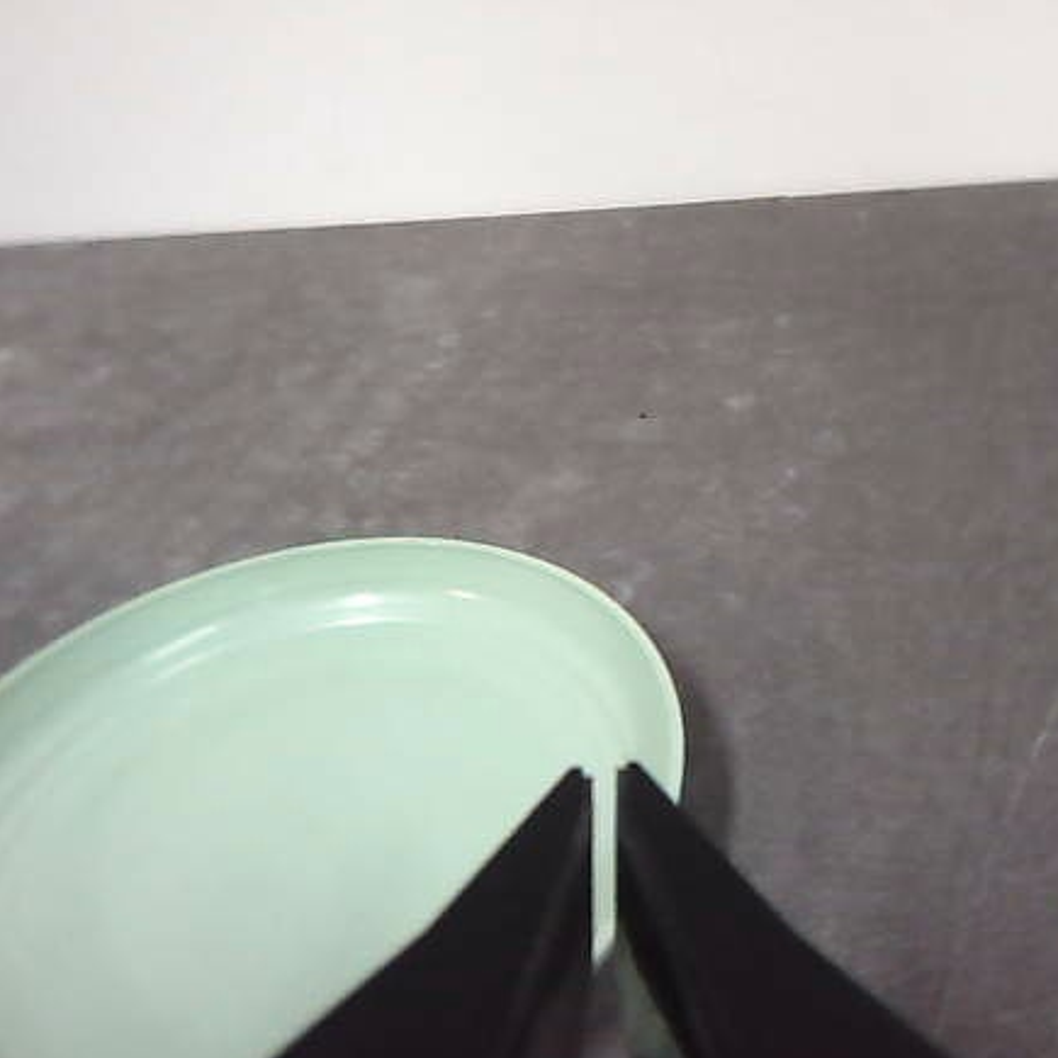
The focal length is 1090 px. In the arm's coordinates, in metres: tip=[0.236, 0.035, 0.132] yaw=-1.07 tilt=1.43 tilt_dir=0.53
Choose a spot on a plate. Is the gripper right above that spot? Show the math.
Plate: at (239, 835)
Spot straight below the gripper: below the image
Gap right in the image ≈ -0.112 m
Gap up in the image ≈ 0.117 m
Image right, in the arm's axes = (cos(yaw), sin(yaw)) = (cos(-1.07), sin(-1.07)) = (0.480, -0.877)
Image up, in the arm's axes = (-sin(yaw), cos(yaw)) = (0.877, 0.480)
Move = gap right · image right + gap up · image up = -0.112 · (0.480, -0.877) + 0.117 · (0.877, 0.480) = (0.049, 0.154) m
Target = tip + move = (0.236, 0.035) + (0.049, 0.154) = (0.285, 0.189) m
Length of the move = √(0.049² + 0.154²) = 0.162 m
Lined up (within 0.02 m)? 0.162 ≥ 0.02, so no
